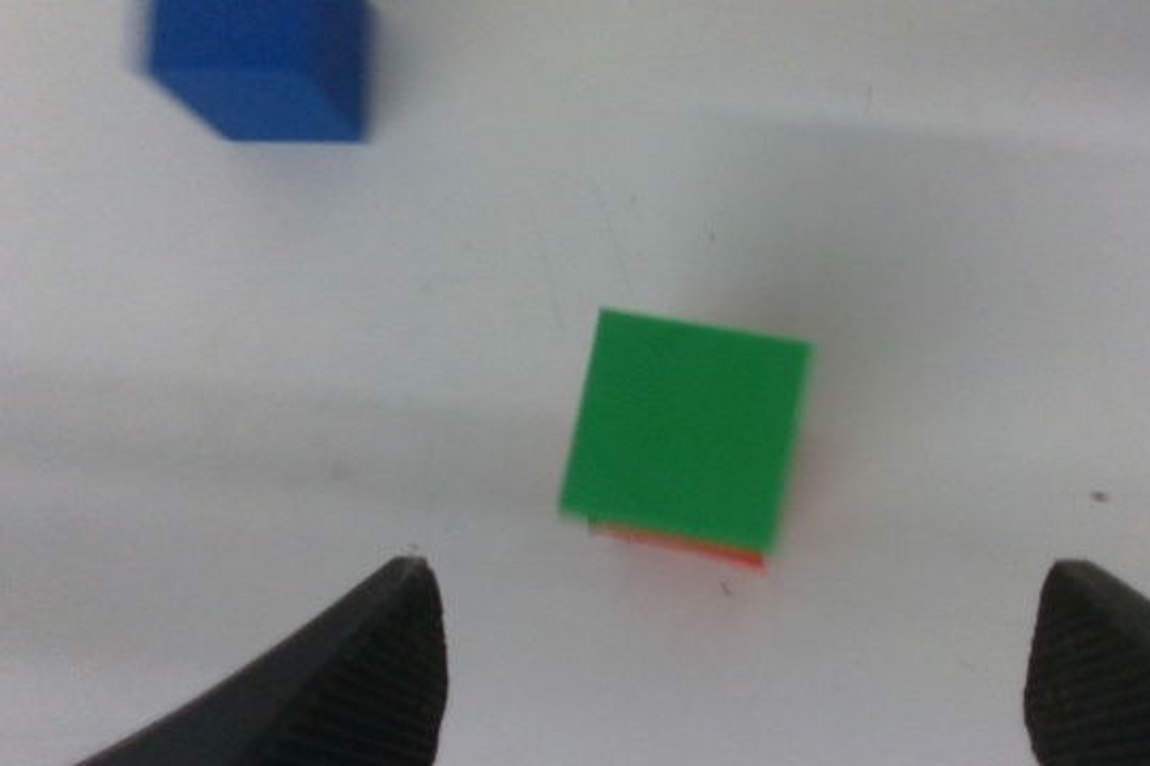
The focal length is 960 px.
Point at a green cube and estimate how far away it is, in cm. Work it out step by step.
Position in the image: (684, 439)
Endpoints: (664, 537), (705, 326)
Apparent size = sqrt((705 - 664)**2 + (537 - 326)**2) = 215 px
Physical size ~ 4.9 cm
Distance = focal length * physical size / apparent size = 960 * 4.9 / 215 = 21.9 cm
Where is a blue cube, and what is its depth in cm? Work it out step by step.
Position in the image: (263, 60)
Endpoints: (150, 71), (367, 71)
Apparent size = 367 - 150 = 217 px
Physical size ~ 6.8 cm
Distance = focal length * physical size / apparent size = 960 * 6.8 / 217 = 30.1 cm
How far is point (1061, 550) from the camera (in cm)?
30.7
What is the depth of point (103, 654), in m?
0.32
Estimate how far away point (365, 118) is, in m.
0.34
